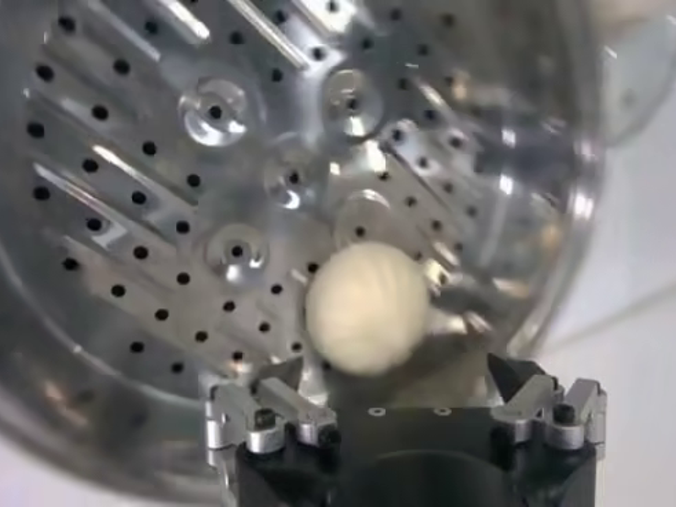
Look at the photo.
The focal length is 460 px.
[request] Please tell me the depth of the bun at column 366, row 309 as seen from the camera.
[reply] Around 25.2 centimetres.
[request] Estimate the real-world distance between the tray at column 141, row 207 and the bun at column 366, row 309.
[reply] Somewhere around 12.7 centimetres.
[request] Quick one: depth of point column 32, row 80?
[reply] 20.6 centimetres or so.
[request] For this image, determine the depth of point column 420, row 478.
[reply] Somewhere near 12.7 centimetres.
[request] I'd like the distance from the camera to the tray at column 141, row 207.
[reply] The depth is 23.5 centimetres.
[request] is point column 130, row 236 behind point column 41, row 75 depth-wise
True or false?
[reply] True
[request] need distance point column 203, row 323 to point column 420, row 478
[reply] approx 17.1 centimetres
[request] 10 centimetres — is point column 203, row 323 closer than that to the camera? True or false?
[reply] False
